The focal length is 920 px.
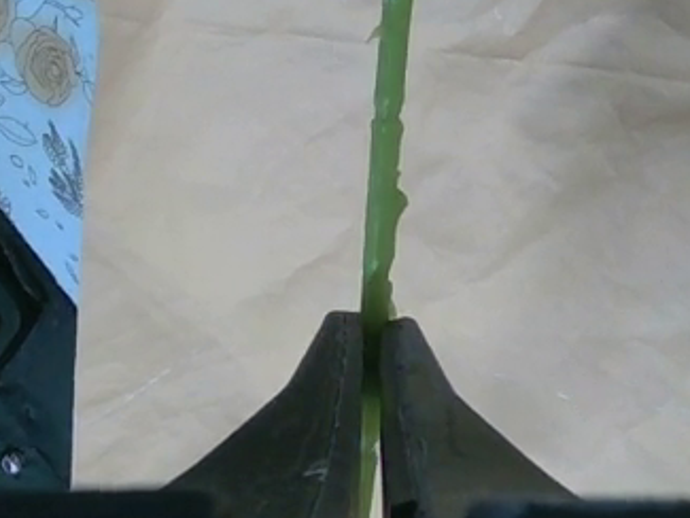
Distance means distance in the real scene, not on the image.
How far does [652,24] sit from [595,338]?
0.265ft

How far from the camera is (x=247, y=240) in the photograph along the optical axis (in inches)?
11.40

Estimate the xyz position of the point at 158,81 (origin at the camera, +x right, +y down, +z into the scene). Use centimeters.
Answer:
(-5.8, -5.6, 28.9)

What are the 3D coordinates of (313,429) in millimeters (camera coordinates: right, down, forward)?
(-3, 17, 95)

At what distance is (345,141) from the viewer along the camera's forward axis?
0.854 feet

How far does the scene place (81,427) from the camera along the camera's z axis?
0.34m

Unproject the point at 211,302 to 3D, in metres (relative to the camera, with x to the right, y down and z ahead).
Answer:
(-0.043, 0.014, 0.303)

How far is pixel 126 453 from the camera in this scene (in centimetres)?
33.1

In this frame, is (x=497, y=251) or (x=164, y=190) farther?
(x=164, y=190)

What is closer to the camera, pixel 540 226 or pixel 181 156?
pixel 540 226

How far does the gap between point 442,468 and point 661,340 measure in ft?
0.53

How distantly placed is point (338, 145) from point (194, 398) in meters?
0.11

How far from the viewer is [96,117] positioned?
12.13 inches

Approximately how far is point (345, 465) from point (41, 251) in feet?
0.92

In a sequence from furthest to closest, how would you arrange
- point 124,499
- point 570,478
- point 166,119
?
point 166,119 → point 570,478 → point 124,499

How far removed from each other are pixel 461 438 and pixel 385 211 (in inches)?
2.42

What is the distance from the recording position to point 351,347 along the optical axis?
12.3cm

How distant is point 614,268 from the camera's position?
0.754 feet

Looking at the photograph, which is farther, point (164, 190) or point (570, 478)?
point (164, 190)

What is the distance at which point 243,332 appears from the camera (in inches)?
11.80

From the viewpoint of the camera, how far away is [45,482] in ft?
1.20

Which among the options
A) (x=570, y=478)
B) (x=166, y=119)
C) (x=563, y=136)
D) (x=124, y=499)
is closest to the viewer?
(x=124, y=499)

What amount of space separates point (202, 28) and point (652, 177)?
13.9 cm
